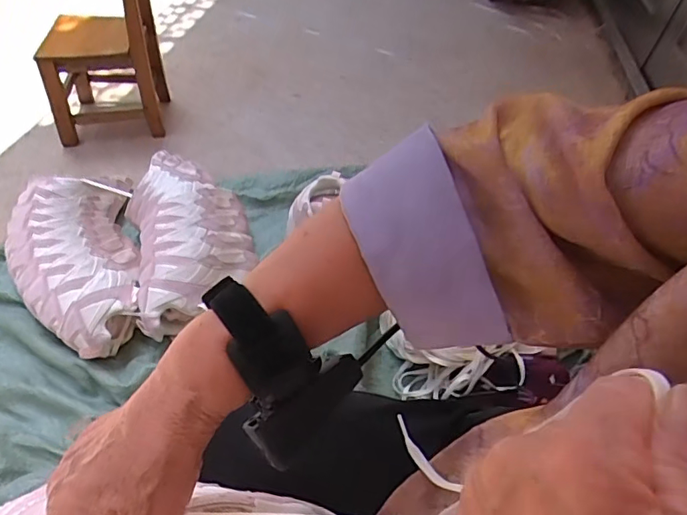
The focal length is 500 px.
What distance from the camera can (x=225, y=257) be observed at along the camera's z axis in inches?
37.67

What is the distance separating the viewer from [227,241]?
99.7 centimetres

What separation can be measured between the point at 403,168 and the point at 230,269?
740mm

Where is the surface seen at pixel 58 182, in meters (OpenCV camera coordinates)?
(-0.603, -0.158, 1.028)

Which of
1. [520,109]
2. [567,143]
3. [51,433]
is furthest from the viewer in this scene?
[51,433]

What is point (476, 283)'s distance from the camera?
0.837 feet

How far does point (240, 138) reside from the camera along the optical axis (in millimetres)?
1462

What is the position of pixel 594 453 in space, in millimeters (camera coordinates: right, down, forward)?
(67, 52, 138)

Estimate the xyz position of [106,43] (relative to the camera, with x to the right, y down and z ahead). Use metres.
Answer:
(-0.642, -0.581, 1.322)

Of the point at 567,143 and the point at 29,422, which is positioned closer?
the point at 567,143

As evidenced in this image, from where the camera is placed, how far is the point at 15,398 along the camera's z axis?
81.1 cm

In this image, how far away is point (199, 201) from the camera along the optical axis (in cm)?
104.4

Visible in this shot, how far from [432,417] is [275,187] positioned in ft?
3.143

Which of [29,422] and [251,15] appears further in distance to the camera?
[251,15]

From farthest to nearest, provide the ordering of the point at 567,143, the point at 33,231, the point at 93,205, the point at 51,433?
the point at 93,205 → the point at 33,231 → the point at 51,433 → the point at 567,143

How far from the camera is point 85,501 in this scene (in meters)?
0.225

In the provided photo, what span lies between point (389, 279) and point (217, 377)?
3.87 inches

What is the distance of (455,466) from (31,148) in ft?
4.925

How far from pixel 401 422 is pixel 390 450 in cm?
2.5

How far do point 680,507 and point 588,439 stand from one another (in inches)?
1.04

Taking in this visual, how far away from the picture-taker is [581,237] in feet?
0.769

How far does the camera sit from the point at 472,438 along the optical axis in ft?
1.265

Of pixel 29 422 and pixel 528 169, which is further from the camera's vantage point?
pixel 29 422
